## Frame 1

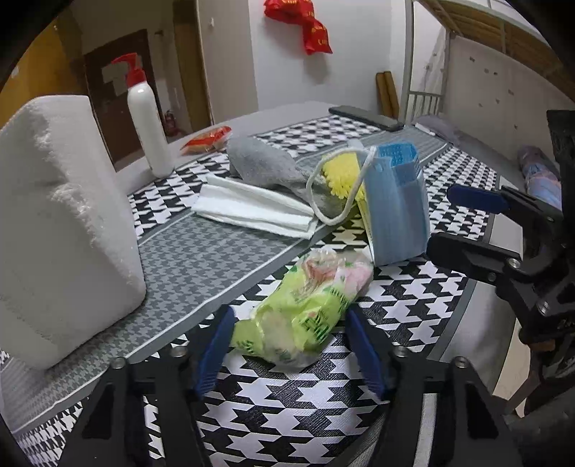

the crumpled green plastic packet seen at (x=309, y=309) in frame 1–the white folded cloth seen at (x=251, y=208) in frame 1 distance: 12 cm.
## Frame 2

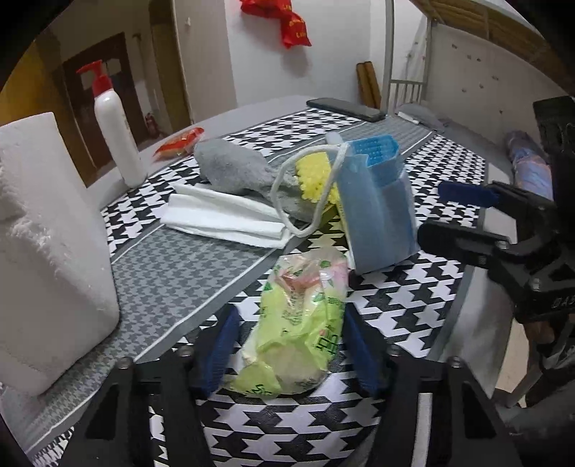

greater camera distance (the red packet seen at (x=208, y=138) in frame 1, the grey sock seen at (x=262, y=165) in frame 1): The red packet.
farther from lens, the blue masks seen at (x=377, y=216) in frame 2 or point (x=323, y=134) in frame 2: Point (x=323, y=134) in frame 2.
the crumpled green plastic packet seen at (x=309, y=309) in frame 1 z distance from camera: 10 cm.
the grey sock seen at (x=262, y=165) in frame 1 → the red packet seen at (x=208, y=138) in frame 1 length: 18 cm.
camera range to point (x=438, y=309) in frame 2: 12 cm.
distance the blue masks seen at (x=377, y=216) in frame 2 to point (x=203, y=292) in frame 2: 12 cm.
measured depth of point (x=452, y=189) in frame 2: 15 cm.
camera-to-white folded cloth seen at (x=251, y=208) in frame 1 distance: 19 cm.
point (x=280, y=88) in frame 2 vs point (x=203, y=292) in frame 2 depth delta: 107 cm.
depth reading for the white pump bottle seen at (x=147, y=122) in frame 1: 20 cm.
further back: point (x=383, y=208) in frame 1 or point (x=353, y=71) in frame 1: Point (x=353, y=71) in frame 1.
